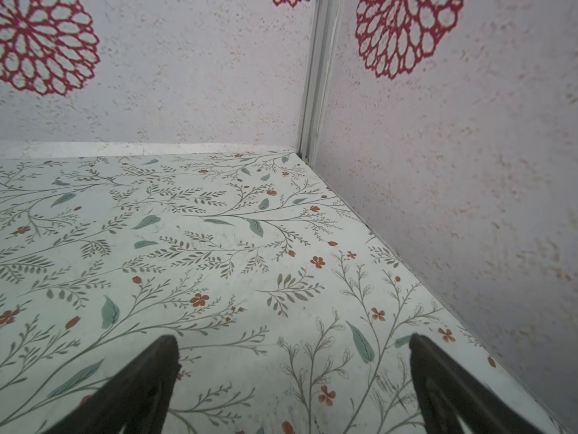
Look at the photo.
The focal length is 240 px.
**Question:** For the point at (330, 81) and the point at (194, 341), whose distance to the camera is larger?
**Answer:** the point at (330, 81)

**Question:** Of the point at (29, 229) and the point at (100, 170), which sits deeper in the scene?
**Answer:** the point at (100, 170)

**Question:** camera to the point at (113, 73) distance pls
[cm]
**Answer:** approximately 40.8 centimetres

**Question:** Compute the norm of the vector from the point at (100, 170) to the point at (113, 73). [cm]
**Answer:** approximately 16.0 centimetres

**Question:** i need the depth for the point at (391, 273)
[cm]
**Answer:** approximately 27.5 centimetres

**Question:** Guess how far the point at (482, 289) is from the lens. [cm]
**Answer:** approximately 27.0 centimetres

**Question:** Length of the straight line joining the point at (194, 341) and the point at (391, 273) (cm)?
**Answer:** approximately 20.9 centimetres

